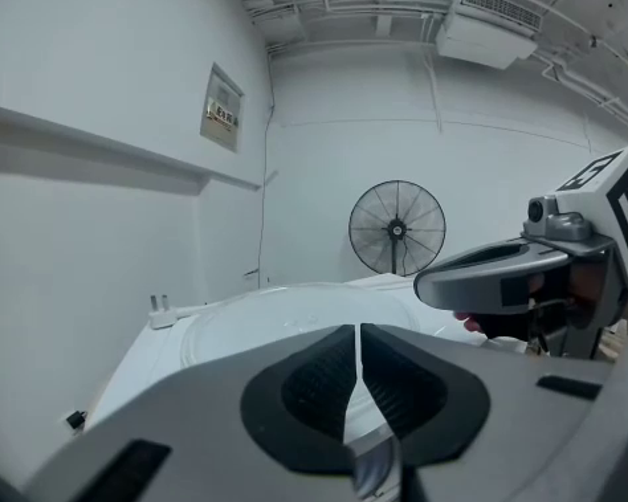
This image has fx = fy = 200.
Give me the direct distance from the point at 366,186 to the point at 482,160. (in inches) 49.0 inches
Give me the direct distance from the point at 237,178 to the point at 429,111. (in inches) 74.3 inches
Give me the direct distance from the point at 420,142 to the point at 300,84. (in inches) 54.8 inches
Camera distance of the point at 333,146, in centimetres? 172.1 centimetres
